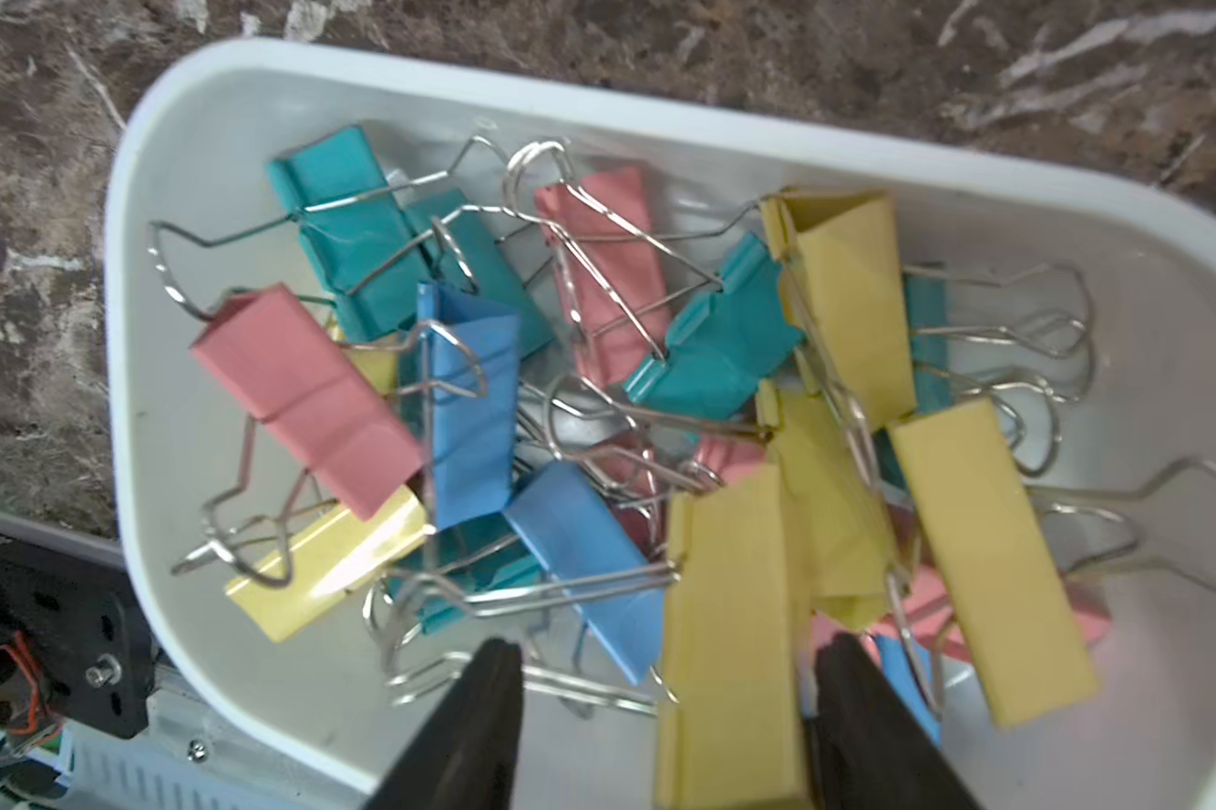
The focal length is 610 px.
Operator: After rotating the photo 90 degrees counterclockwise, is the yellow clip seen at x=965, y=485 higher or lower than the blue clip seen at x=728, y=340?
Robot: Higher.
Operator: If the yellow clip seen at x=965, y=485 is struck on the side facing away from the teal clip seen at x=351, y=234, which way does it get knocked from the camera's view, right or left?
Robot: Left.
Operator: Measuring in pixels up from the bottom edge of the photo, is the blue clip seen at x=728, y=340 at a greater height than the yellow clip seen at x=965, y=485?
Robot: Yes.
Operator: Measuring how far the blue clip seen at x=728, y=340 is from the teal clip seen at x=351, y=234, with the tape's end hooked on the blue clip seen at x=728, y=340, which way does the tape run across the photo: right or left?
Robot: Left.
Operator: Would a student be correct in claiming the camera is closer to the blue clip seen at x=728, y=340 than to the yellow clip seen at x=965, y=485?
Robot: No.
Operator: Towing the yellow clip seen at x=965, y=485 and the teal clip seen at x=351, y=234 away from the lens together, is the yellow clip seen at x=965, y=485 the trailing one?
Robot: Yes.
